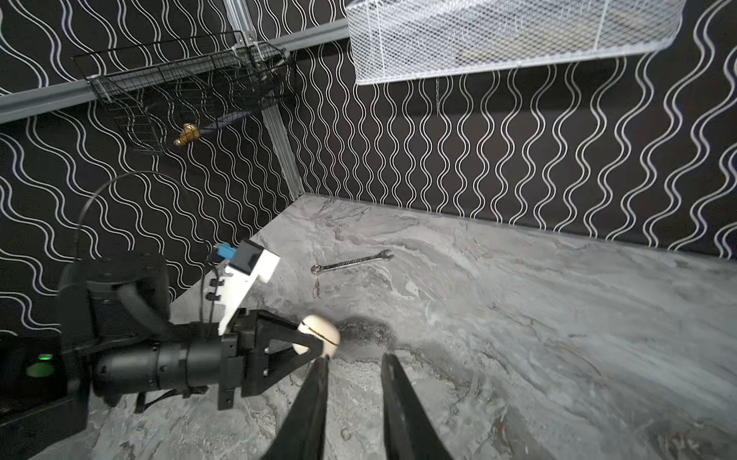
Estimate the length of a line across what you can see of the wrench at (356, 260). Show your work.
Real size ~ 17.5 cm
Endpoints: (310, 270), (390, 253)
Size in the image = sqrt((390 - 310)**2 + (270 - 253)**2) = 82 px
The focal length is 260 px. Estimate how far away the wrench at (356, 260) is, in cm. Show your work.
Distance from the camera = focal length * real size / size in the image = 260 * 17.5 / 82 = 55.5 cm
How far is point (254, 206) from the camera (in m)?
0.788
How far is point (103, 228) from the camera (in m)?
0.500
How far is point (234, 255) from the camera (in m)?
0.275
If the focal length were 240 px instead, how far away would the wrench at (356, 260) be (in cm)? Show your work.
Distance from the camera = focal length * real size / size in the image = 240 * 17.5 / 82 = 51.2 cm
